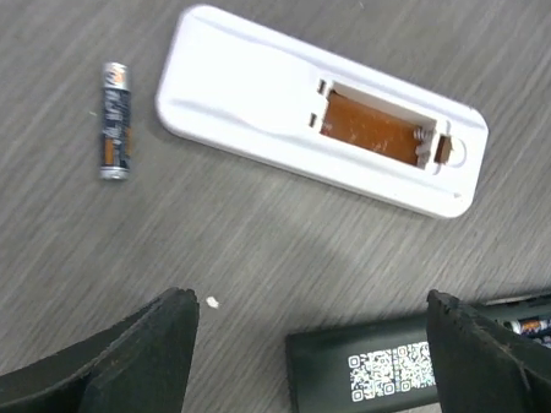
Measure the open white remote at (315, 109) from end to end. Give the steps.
Actual size ~ 12.9 cm
Opposite edges: (166, 62), (481, 163)
Size in the image = sqrt((481 - 166)**2 + (163 - 62)**2) = 331 px
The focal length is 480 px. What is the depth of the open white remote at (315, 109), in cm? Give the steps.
Distance = focal length * actual size / size in the image = 480 * 12.9 / 331 = 18.7 cm
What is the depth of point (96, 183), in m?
0.178
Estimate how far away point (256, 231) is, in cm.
19.4
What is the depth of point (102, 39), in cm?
17.8
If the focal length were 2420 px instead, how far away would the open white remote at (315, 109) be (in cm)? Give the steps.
Distance = focal length * actual size / size in the image = 2420 * 12.9 / 331 = 94.3 cm
